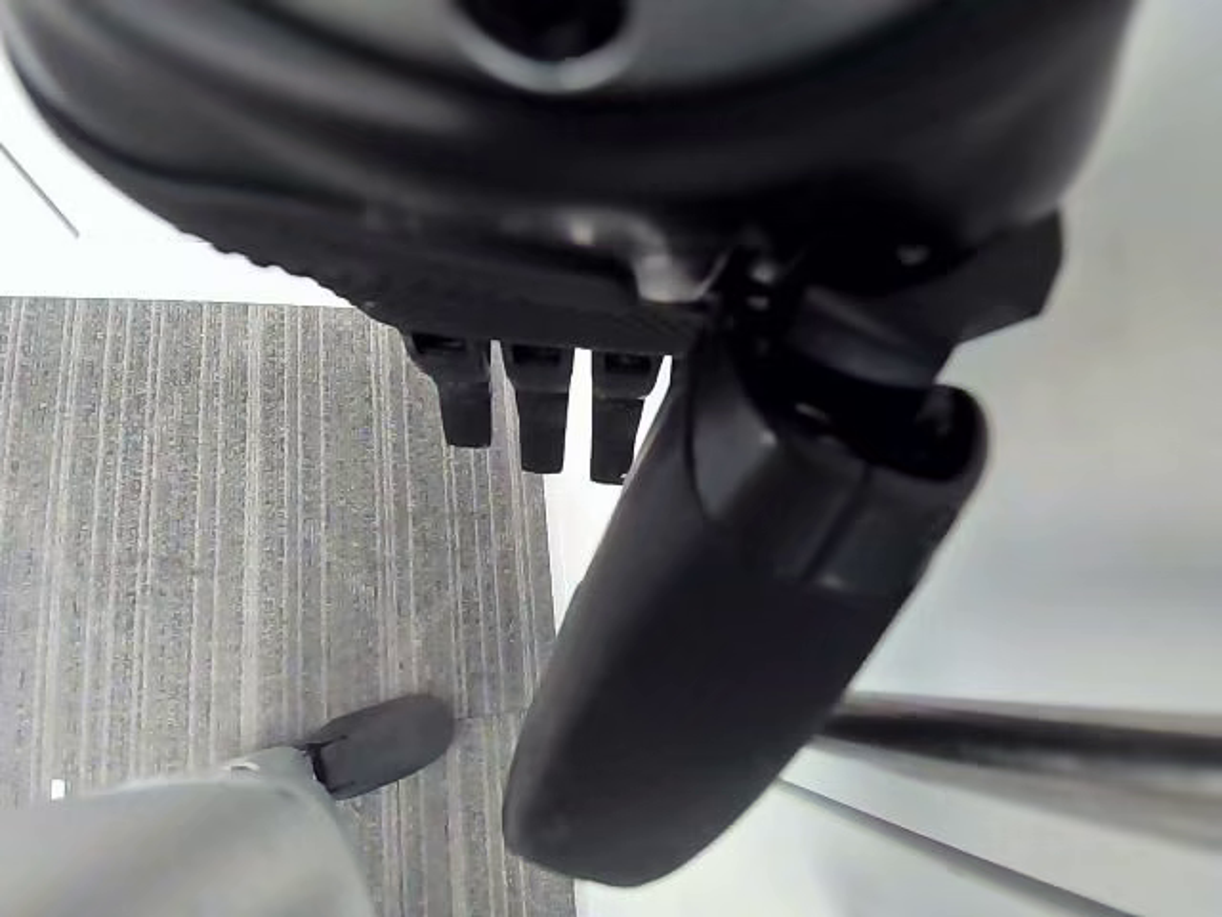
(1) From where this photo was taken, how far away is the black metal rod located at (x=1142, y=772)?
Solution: 6.9 centimeters.
